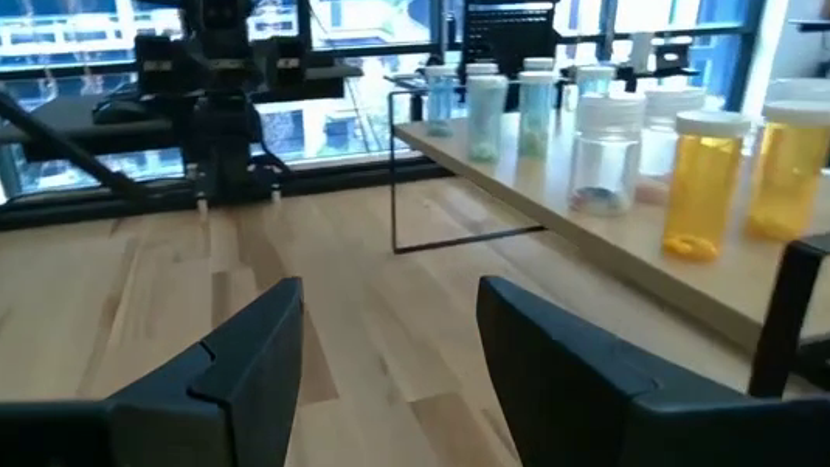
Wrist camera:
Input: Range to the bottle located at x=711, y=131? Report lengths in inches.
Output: 7.9 in or so.
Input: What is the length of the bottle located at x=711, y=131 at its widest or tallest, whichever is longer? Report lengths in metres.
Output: It measures roughly 0.063 m.
